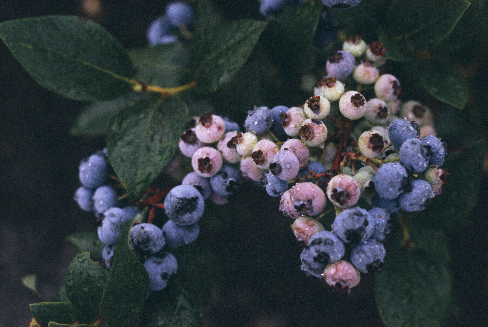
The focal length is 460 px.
Depth of pixel 299,52 from the viewer? Give it in mm. 212 millimeters
Distance, the blueberry @ 184,205 to the green leaf @ 145,141? Give it in mm. 40 millimeters
I'd like the distance from the camera to the unripe pink blueberry @ 308,198. Give it in mm. 149 millimeters
Which is the closer of the two, pixel 328,31 or pixel 396,135? pixel 396,135
